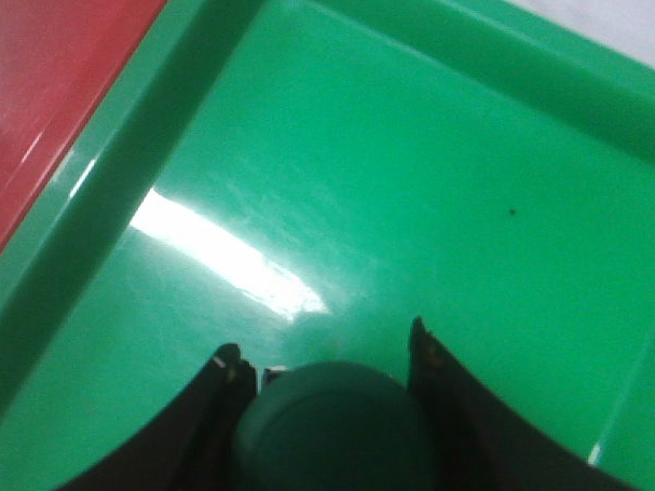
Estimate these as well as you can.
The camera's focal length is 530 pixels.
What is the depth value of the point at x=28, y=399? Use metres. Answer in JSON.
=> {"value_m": 0.218}
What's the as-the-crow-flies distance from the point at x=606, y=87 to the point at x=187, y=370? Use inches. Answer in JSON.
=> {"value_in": 8.0}
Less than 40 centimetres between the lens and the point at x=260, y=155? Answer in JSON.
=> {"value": true}
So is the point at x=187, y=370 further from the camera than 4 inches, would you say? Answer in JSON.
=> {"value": true}
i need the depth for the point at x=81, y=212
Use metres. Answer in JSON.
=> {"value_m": 0.215}
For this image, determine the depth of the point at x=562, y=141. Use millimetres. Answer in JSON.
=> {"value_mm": 237}
